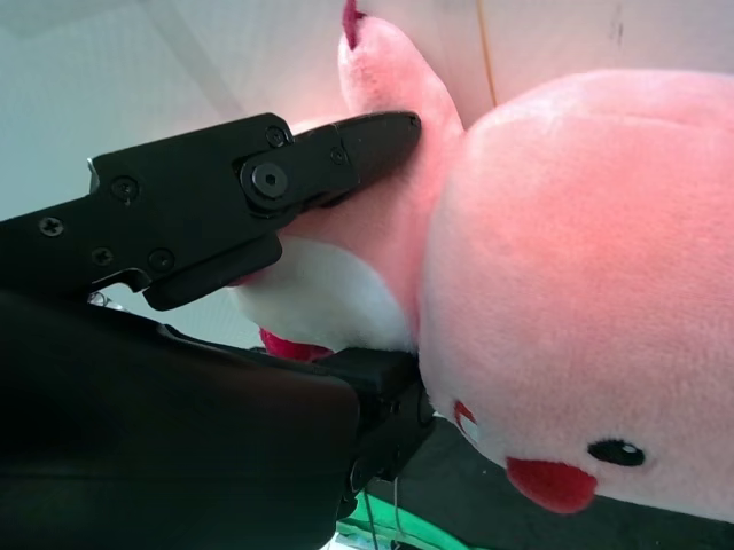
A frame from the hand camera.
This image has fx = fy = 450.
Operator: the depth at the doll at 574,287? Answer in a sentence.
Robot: As far as I can tell, the doll at 574,287 is 0.078 meters from the camera.
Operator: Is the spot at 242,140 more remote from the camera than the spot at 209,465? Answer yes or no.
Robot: Yes
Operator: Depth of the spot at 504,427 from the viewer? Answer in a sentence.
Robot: The spot at 504,427 lies at roughly 0.093 meters from the camera.
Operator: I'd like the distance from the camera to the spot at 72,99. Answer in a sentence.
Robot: The picture puts the spot at 72,99 at a depth of 0.183 meters.
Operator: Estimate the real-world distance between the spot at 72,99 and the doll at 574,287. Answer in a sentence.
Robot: The actual distance between the spot at 72,99 and the doll at 574,287 is close to 0.203 meters.
